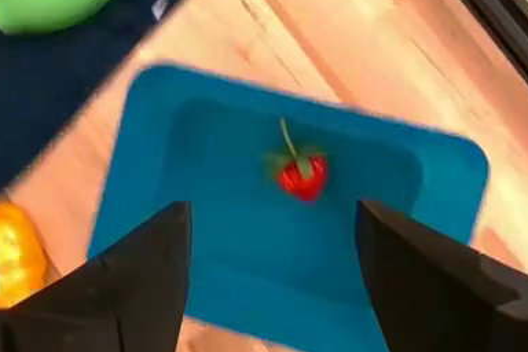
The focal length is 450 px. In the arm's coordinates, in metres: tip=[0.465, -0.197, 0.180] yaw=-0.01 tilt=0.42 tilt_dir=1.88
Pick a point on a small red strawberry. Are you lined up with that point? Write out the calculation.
Small red strawberry: at (301, 173)
Going straight down, the gripper lands at: (292, 183)
Gap right in the image: about 0.005 m
Gap up in the image: about 0.006 m
Image right, in the arm's axes = (cos(yaw), sin(yaw)) = (cos(-0.01), sin(-0.01)) = (1.000, -0.010)
Image up, in the arm's axes = (-sin(yaw), cos(yaw)) = (0.010, 1.000)
Move = gap right * image right + gap up * image up = 0.005 * (1.000, -0.010) + 0.006 * (0.010, 1.000) = (0.005, 0.006) m
Target = tip + move = (0.465, -0.197) + (0.005, 0.006) = (0.470, -0.191) m
Distance to move = sqrt(0.005^2 + 0.006^2) = 0.008 m
Lined up (within 0.02 m)? 0.008 < 0.02, so yes
